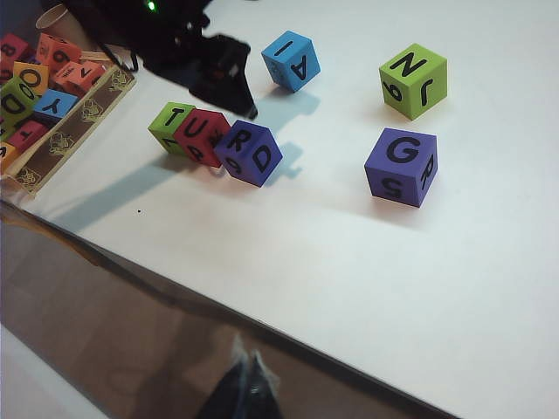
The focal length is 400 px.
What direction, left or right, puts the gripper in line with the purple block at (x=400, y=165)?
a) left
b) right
b)
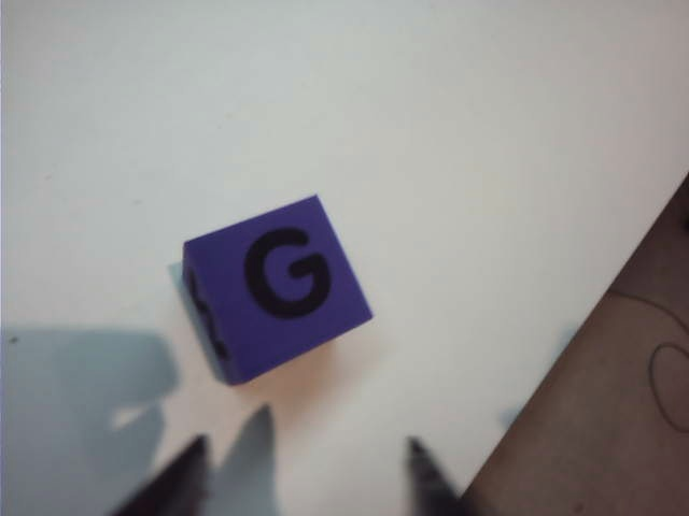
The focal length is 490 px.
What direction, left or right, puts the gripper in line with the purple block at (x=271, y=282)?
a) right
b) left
b)
